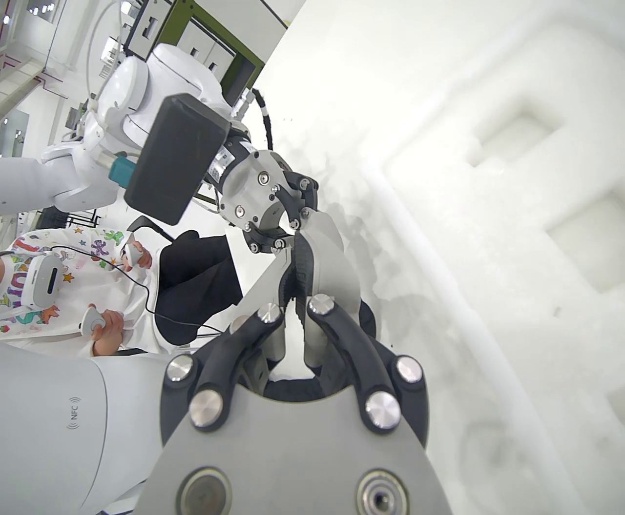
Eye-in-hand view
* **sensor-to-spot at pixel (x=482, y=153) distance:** 16.7 centimetres.
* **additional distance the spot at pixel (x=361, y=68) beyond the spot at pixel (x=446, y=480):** 13.9 centimetres.
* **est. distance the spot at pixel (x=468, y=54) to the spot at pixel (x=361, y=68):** 13.9 centimetres.
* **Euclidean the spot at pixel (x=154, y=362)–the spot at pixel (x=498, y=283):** 49.0 centimetres.
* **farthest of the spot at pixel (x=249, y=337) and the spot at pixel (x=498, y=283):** The spot at pixel (x=498, y=283).
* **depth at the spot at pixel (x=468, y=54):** 21.2 centimetres.
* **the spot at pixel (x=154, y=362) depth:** 38.8 centimetres.
